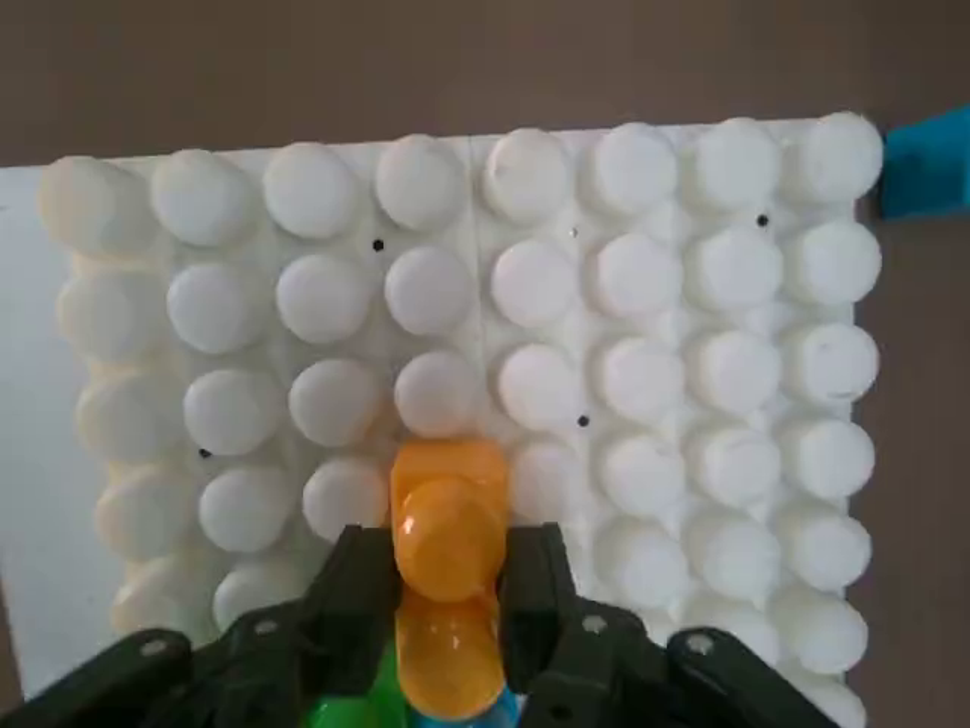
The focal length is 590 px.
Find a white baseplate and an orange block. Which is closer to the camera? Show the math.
White baseplate: pixel (690, 395), depth ~ 19.0 cm
Orange block: pixel (449, 584), depth ~ 12.6 cm
Compare the depths: 12.6 < 19.0
Answer: orange block
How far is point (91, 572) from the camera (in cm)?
20.3
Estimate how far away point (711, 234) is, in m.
0.18
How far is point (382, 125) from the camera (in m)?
0.20
